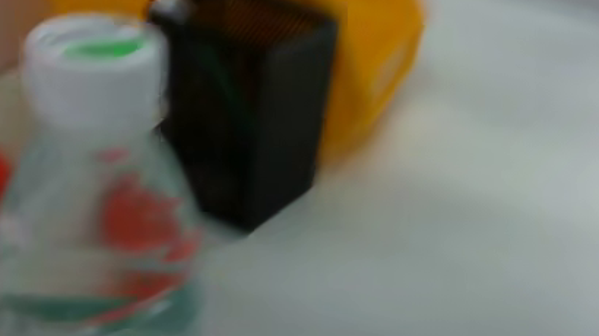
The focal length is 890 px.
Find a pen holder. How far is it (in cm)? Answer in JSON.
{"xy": [250, 102], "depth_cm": 41.7}
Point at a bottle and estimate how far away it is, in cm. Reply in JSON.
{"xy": [97, 306], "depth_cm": 22.3}
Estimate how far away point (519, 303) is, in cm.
44.9
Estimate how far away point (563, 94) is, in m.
0.688
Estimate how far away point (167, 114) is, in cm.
44.6
